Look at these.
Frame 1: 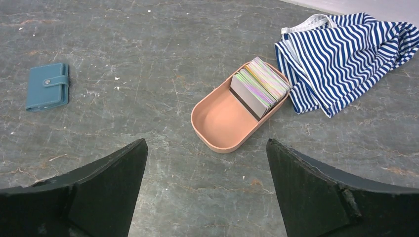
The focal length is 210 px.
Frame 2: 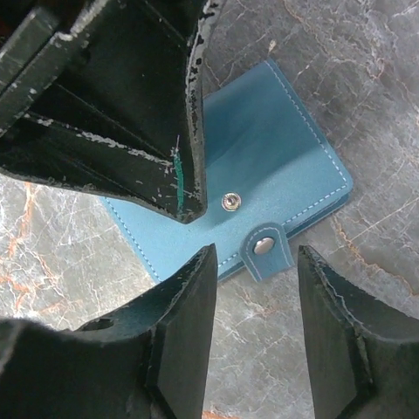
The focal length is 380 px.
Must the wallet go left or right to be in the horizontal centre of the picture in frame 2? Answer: left
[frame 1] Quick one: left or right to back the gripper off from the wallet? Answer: right
